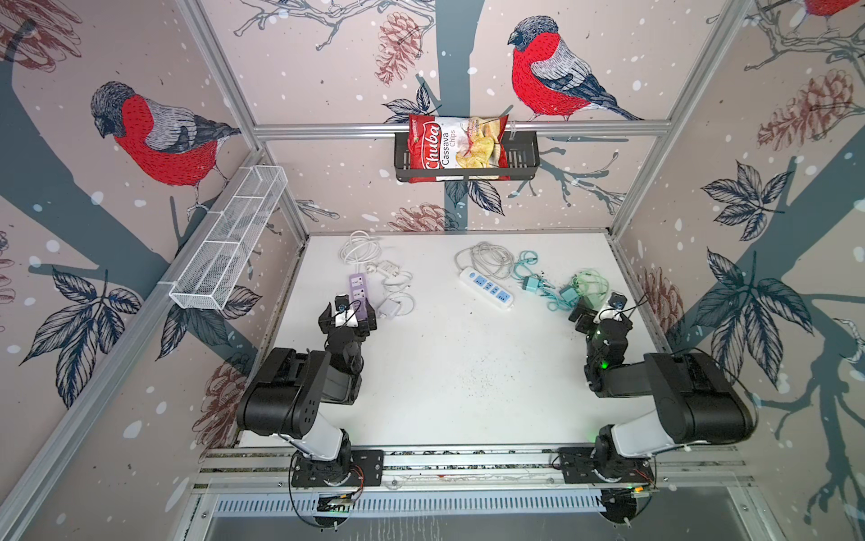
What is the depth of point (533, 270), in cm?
113.3
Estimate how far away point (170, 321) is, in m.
0.684
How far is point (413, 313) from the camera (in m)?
1.021
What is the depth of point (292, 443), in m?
0.516
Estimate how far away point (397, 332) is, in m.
0.983
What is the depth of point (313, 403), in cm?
48.6
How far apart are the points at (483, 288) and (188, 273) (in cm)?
75.8
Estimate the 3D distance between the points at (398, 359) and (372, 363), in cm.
7.6
